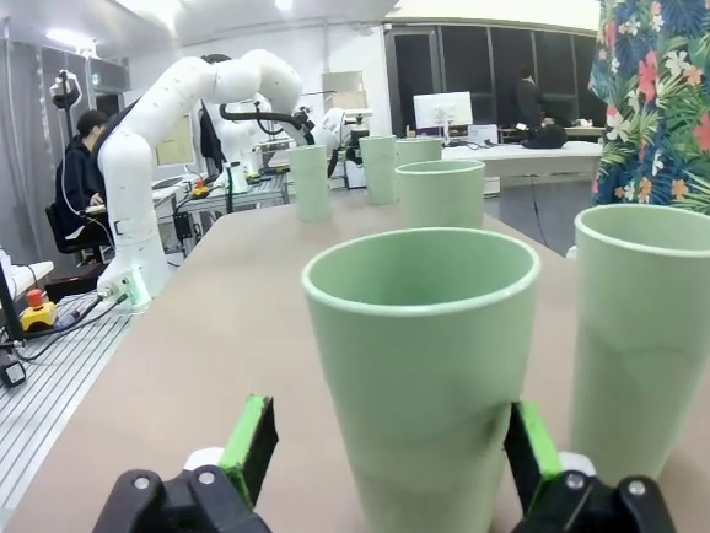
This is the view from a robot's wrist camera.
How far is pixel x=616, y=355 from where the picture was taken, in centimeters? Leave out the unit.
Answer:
17.3
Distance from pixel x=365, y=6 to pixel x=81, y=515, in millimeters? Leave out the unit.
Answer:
6092
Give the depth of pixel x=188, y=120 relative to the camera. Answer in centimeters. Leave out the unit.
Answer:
298.4
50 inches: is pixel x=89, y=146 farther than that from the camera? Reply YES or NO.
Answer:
YES
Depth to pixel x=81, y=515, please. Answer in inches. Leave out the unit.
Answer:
9.3
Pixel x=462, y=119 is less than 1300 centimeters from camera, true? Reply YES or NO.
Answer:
YES
